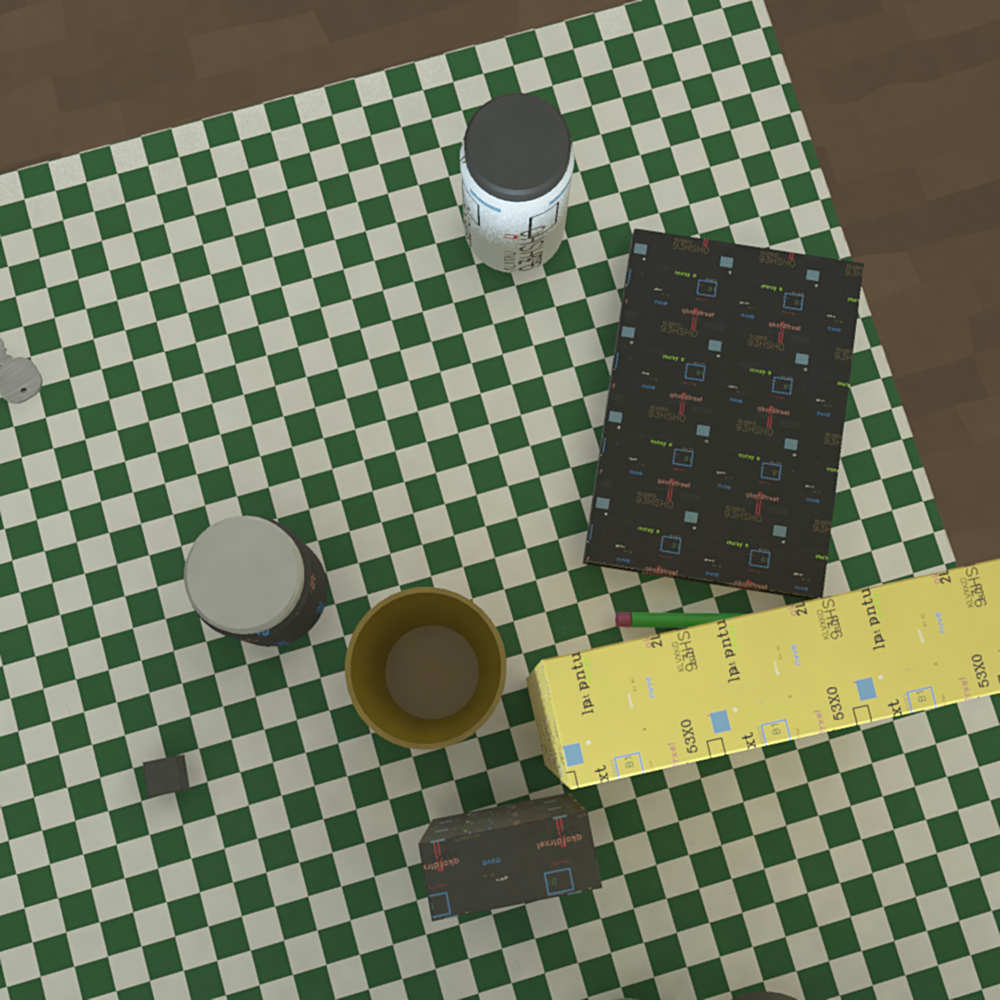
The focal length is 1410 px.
**Question:** Distance from the jar @ [516, 181] to the box @ [769, 676] (m)?
**Answer:** Around 0.327 m

**Question:** Distance from point [795, 677] to the pen @ [669, 619] (m)?
**Answer:** Around 0.283 m

**Question:** Distance from point [409, 801] to point [861, 650] (m)?
**Answer:** Around 0.360 m

**Question:** Distance from point [490, 247] to point [799, 593] (m)?
**Answer:** Around 0.280 m

**Question:** Distance from point [447, 894] to point [640, 515] (m)?
**Answer:** Around 0.275 m

